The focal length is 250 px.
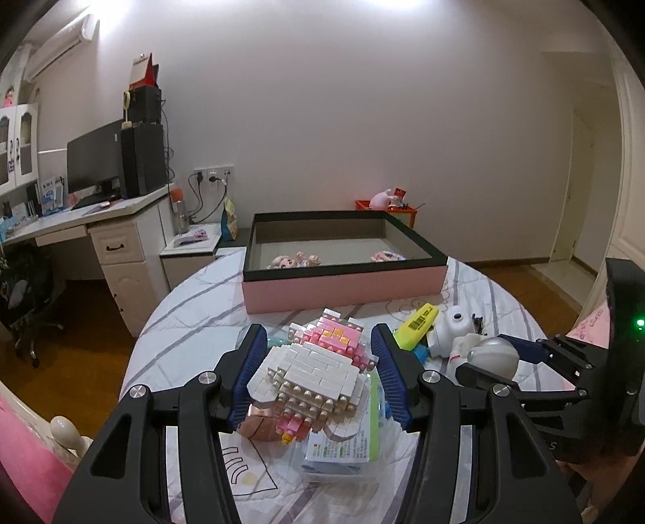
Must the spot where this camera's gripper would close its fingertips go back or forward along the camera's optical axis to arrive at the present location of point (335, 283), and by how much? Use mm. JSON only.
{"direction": "forward", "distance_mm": 167}

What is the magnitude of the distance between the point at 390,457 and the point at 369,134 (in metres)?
1.515

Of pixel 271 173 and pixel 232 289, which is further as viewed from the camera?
pixel 271 173

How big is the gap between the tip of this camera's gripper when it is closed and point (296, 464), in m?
0.109

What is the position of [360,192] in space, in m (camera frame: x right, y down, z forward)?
(0.271, -0.446, 1.472)

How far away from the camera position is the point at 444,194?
61.41 inches

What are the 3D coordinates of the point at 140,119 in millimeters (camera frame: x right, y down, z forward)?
(-859, -709, 827)

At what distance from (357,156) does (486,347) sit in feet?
4.624

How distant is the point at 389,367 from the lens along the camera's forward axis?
88 mm

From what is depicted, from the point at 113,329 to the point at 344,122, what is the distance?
6.061 ft

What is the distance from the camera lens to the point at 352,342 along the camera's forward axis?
0.315 feet

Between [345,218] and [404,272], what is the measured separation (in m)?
0.226

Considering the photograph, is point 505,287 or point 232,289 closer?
point 232,289

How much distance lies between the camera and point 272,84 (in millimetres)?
1092

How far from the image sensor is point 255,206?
4.635ft

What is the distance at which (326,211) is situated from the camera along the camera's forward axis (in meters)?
0.492

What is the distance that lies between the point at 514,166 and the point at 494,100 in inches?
23.89

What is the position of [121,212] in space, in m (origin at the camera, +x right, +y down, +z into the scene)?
(-0.808, -0.220, 0.780)

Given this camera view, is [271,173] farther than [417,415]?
Yes

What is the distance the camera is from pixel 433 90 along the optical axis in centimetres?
119.7

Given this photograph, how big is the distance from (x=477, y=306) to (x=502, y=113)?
6.764 ft

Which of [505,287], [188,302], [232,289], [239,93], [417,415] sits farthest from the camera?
[505,287]

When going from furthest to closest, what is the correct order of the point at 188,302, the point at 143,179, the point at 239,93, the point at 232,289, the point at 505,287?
1. the point at 505,287
2. the point at 239,93
3. the point at 143,179
4. the point at 232,289
5. the point at 188,302

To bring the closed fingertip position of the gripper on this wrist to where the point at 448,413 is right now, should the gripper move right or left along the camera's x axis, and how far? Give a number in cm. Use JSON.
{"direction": "right", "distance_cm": 3.8}

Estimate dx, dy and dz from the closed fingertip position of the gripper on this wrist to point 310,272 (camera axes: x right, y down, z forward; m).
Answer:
(-0.006, -0.027, 0.155)

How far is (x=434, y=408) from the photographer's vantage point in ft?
0.191

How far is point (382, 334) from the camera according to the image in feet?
0.341
